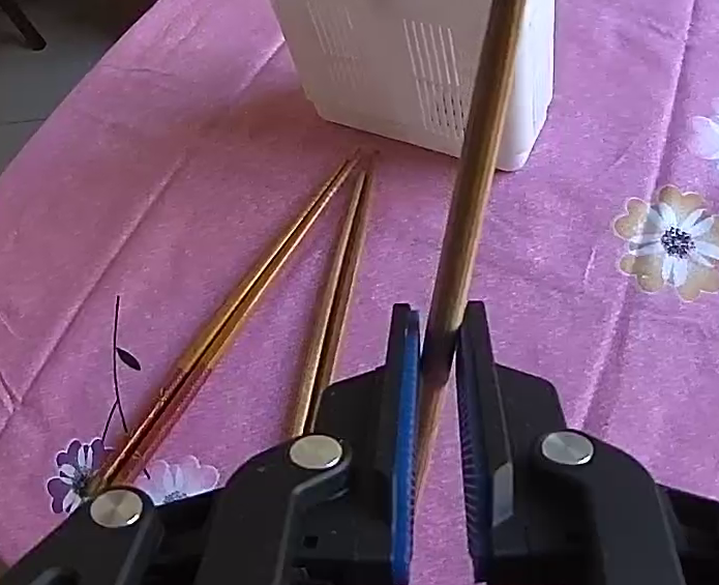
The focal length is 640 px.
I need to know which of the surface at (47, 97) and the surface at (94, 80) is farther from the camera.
the surface at (47, 97)
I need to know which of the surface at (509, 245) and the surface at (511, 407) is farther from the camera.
the surface at (509, 245)
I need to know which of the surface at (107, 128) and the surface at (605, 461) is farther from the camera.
the surface at (107, 128)
